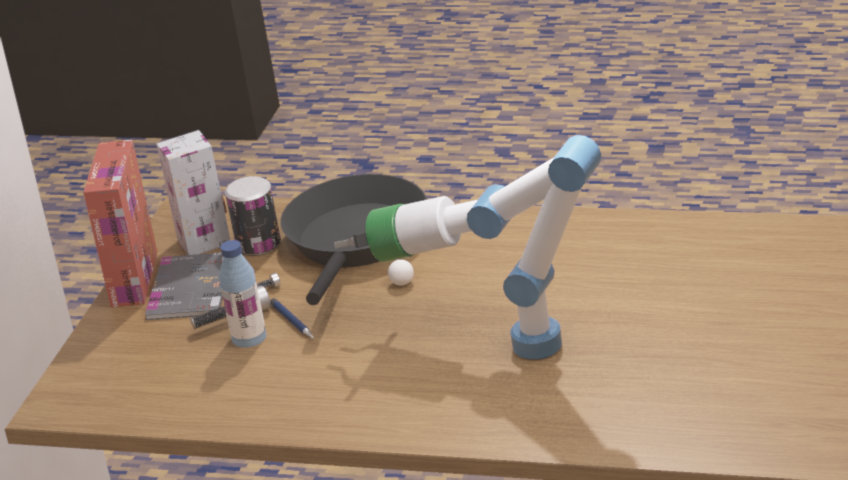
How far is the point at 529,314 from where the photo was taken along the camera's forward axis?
3511 millimetres

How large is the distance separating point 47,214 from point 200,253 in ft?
6.45

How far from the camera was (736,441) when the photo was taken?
330.6 centimetres

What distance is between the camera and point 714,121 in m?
5.77

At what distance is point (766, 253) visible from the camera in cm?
370.1

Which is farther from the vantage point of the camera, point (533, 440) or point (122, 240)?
point (122, 240)

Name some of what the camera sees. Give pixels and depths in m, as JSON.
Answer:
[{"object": "pan", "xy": [341, 220], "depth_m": 3.948}, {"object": "book", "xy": [186, 286], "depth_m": 3.825}]

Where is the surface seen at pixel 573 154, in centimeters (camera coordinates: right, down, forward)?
(20.6, -11.8, 332.7)

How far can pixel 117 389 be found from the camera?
3.62 meters

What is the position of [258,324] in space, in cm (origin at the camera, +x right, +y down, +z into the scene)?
(-25.1, 12.8, 366.0)

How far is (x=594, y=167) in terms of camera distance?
11.004 feet

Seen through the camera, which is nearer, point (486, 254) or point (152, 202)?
point (486, 254)

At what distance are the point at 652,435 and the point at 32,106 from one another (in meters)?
3.13

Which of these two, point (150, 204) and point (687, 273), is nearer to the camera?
point (687, 273)

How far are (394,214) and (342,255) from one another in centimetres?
25.2

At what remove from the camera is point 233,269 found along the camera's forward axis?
3.61 meters

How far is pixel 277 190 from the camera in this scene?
5763 millimetres

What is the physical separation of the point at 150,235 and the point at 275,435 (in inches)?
22.61
